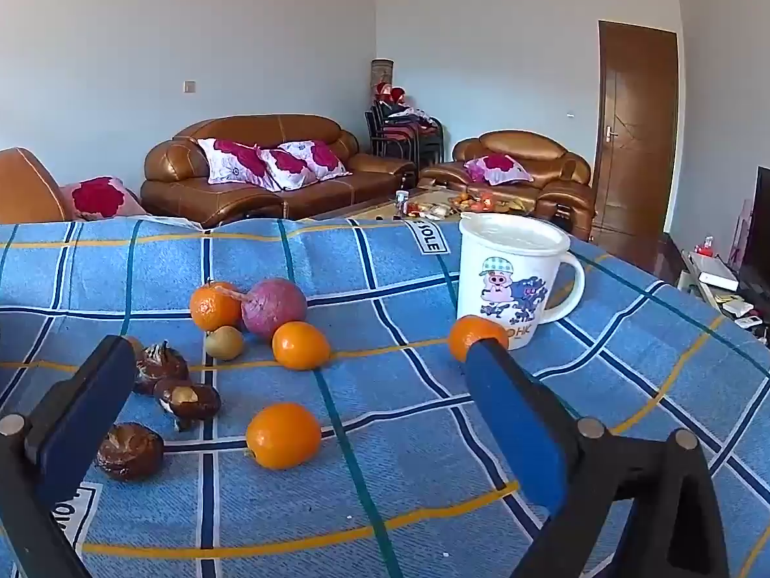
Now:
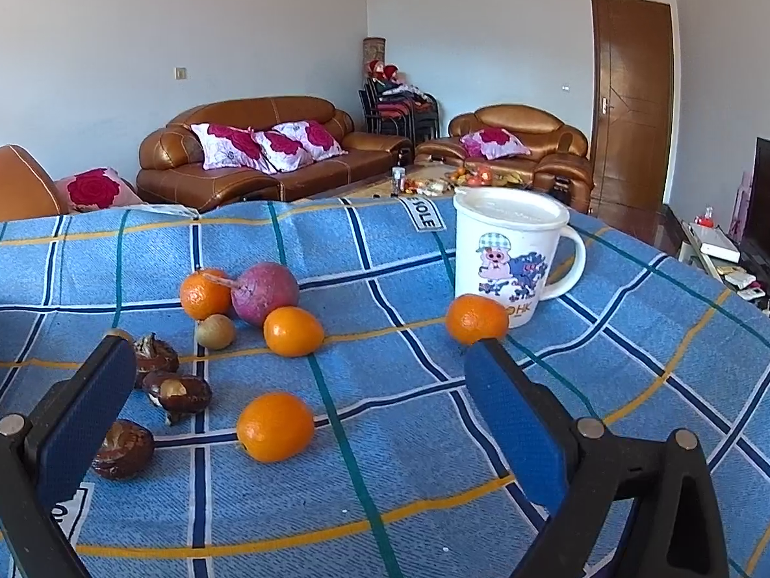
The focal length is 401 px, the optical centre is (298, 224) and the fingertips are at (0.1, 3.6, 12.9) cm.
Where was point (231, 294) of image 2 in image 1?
[241, 307]
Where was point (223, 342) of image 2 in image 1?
[231, 353]
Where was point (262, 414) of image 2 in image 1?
[271, 422]
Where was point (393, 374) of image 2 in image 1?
[396, 389]
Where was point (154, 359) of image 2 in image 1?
[165, 366]
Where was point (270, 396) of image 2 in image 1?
[278, 406]
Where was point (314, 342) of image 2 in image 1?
[321, 357]
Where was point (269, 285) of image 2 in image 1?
[280, 300]
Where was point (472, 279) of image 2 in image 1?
[474, 302]
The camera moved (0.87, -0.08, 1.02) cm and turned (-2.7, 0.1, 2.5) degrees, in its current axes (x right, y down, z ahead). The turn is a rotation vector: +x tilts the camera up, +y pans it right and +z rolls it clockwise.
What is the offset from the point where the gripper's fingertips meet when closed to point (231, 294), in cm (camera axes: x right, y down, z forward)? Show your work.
In image 1: (241, 307)
Lens distortion: small
With the camera's turn undone = (241, 307) rotated by (2.7, -0.1, -2.5) degrees = (244, 290)
Shift in x = 244 - 231 = 13 px
Pixels from centre = 244 - 298 = -54 px
Depth = (focal length * move right - pixels from centre * move ahead) / shift = (401 * 0.87 - (-54) * 1.02) / 13 = (348.87 - (-55.08)) / 13 = 403.95 / 13 = 31.1 cm
Right of the camera ≈ -5.4 cm
Down from the camera ≈ 5.5 cm
From the fingertips = (right, down, depth) - fingertips = (-5.4, 5.5, 31.1) - (0.1, 3.6, 12.9) = (-5.5, 1.9, 18.2) cm
Between the fingers? no
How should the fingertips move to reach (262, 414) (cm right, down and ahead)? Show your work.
In image 1: (271, 422)
Lens distortion: too large to triangulate
Depth ≈ 18.6 cm
Right of the camera ≈ -1.8 cm
Down from the camera ≈ 9.6 cm
From the fingertips = (right, down, depth) - fingertips = (-1.8, 9.6, 18.6) - (0.1, 3.6, 12.9) = (-1.9, 6.0, 5.7) cm
Between the fingers? no
